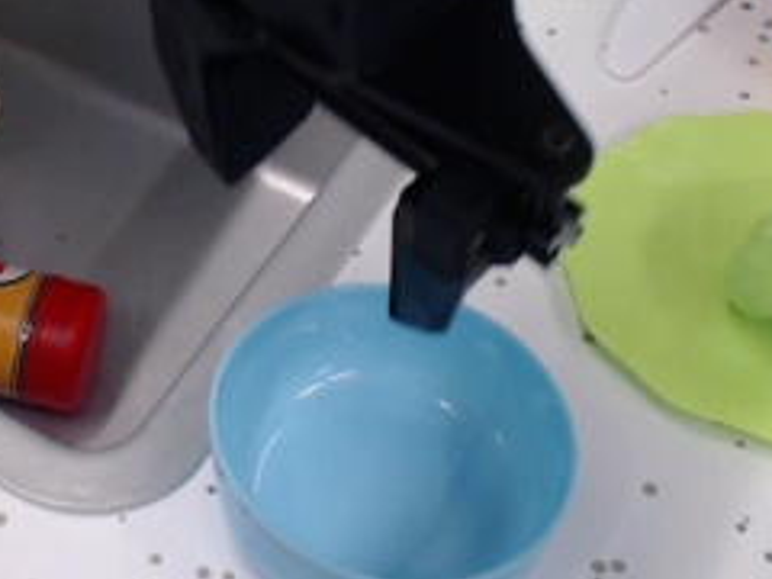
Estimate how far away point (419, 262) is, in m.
0.346
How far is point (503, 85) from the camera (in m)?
0.325
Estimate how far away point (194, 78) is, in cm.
37.1
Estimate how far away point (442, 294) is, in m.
0.348
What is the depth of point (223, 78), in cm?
37.5
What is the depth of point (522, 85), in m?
0.325
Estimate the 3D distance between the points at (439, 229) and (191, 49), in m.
0.060
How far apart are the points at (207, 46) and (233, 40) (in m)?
0.008
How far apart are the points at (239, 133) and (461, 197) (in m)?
0.072
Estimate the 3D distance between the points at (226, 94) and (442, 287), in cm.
6.0
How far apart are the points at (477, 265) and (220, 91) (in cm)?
6.3
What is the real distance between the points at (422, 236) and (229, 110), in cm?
5.9
